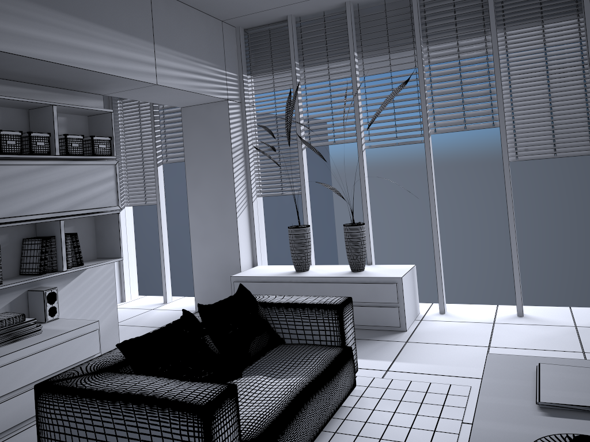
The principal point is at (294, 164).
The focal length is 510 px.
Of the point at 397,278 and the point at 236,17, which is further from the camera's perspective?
the point at 236,17

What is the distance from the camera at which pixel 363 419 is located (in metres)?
2.74

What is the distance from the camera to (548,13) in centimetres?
439

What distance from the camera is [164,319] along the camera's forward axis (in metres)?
5.25

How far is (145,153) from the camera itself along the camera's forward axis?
6.28 metres

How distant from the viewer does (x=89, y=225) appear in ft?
13.9

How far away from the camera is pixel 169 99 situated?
16.5 ft

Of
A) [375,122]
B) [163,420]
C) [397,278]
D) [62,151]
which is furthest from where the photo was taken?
[375,122]

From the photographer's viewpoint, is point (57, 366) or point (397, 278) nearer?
point (57, 366)

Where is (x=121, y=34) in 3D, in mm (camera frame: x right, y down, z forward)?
(-1346, -1010, 3949)

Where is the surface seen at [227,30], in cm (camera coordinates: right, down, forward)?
(-72, -143, 541)

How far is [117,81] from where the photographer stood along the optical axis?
13.2 ft

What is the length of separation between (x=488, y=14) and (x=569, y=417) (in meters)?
3.66

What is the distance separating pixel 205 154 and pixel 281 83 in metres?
1.53

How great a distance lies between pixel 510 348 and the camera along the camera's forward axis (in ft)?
11.9

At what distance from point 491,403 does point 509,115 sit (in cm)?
311

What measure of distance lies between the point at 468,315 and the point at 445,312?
0.70 feet

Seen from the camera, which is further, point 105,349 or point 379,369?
point 105,349

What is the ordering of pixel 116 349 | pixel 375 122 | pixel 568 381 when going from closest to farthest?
pixel 568 381
pixel 116 349
pixel 375 122

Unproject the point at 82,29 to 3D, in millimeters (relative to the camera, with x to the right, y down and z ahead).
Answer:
(-1503, -960, 3594)

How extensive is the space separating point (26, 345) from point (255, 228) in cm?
272

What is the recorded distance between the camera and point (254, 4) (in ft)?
16.2

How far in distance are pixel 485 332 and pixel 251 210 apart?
260 centimetres
